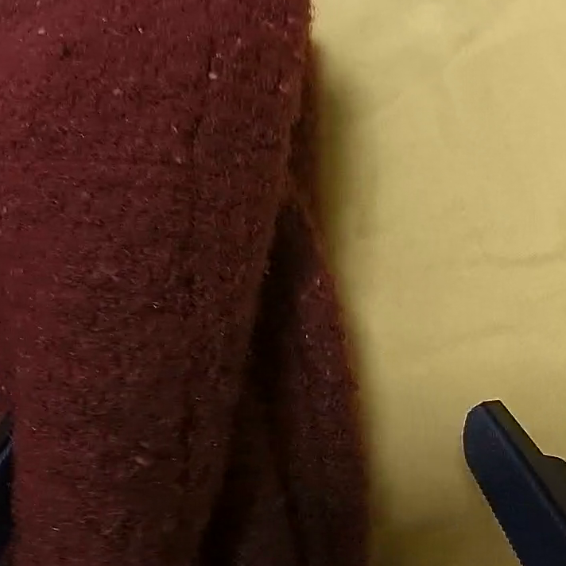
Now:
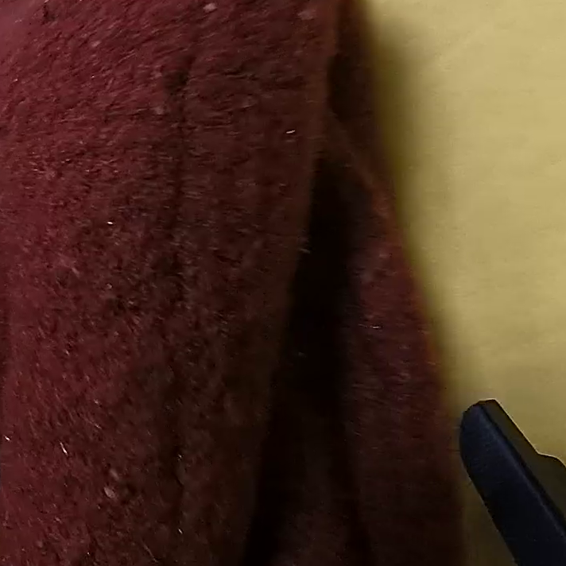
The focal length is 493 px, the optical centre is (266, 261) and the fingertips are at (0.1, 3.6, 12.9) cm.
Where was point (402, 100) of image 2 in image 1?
[338, 147]
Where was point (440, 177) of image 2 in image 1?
[364, 215]
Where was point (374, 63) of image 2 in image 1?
[319, 113]
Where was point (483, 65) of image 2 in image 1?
[413, 122]
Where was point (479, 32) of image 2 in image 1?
[414, 94]
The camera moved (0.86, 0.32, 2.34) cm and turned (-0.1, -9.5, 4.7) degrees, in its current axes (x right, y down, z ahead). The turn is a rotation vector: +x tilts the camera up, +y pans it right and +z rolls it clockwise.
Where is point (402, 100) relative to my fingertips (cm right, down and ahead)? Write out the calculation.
Match in image 1: (338, 147)
Lens distortion: too large to triangulate
Estimated depth ≈ 11.8 cm
Right of the camera ≈ 3.5 cm
Down from the camera ≈ -4.1 cm
From the fingertips = (right, down, depth) − fingertips = (3.5, -4.1, 11.8) − (0.1, 3.6, 12.9) = (3.4, -7.7, -1.1) cm
Between the fingers? no
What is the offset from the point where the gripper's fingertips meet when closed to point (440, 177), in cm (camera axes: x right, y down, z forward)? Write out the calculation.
Match in image 1: (364, 215)
Lens distortion: too large to triangulate
Estimated depth ≈ 11.2 cm
Right of the camera ≈ 4.2 cm
Down from the camera ≈ -2.0 cm
From the fingertips = (right, down, depth) − fingertips = (4.2, -2.0, 11.2) − (0.1, 3.6, 12.9) = (4.1, -5.6, -1.7) cm
Between the fingers? no
